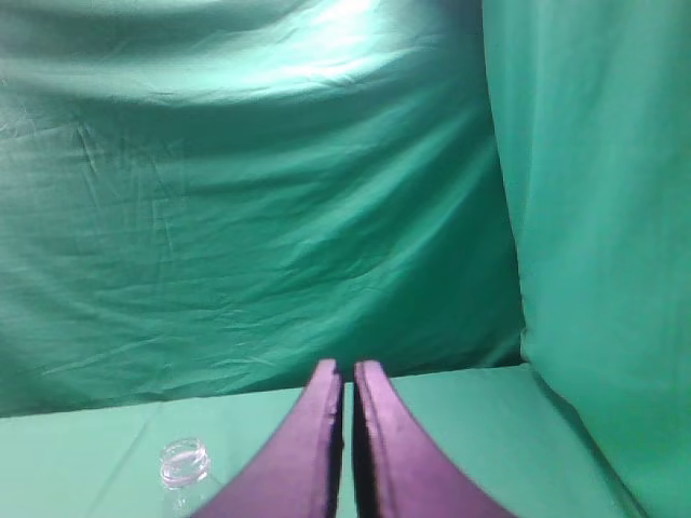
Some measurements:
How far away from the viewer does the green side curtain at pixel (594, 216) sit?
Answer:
The camera is 42.8 cm from the green side curtain at pixel (594, 216).
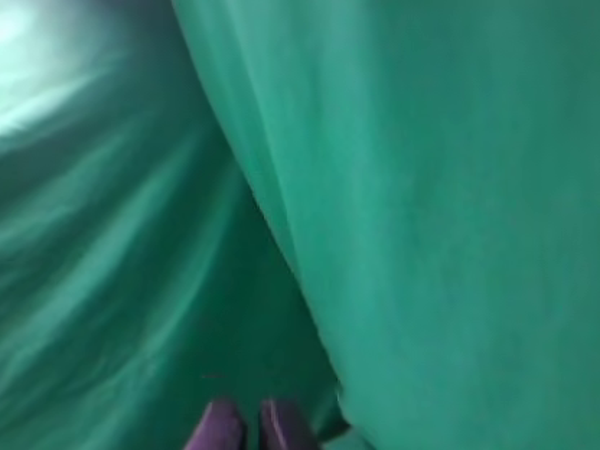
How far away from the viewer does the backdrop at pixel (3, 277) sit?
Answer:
The camera is 66.1 cm from the backdrop at pixel (3, 277).
